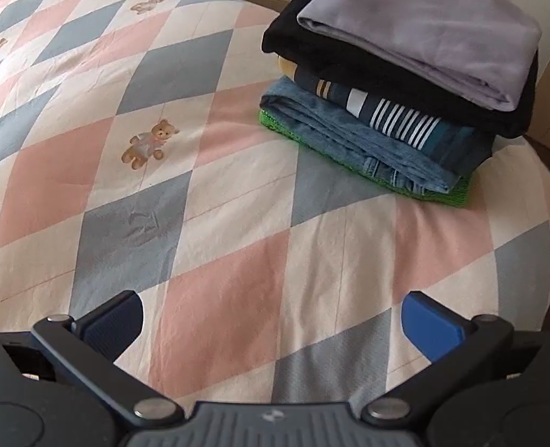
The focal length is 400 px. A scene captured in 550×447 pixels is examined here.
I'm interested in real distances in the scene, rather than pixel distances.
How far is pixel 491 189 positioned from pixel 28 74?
0.688m

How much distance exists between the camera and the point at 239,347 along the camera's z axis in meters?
0.351

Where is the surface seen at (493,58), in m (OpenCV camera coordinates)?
(0.193, -0.143, 0.298)

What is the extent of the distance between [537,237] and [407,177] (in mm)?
171

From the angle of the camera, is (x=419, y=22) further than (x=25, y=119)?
No

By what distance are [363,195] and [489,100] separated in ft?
0.564

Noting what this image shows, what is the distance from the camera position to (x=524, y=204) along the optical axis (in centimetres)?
41.2

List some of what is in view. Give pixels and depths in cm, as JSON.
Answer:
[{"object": "grey garment", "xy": [430, 17], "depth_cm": 33.3}]

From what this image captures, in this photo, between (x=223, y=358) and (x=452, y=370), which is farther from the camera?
(x=223, y=358)

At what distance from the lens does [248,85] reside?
513 millimetres

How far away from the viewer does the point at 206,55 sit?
528mm

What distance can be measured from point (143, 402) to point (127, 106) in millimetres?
475

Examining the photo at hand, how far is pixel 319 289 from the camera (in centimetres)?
37.9

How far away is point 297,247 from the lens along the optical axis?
0.398 metres

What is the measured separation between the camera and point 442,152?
0.373m

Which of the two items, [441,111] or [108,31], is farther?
[108,31]

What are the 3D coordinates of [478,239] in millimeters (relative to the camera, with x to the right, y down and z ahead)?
(215, 18, 392)

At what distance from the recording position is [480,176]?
43.7 centimetres
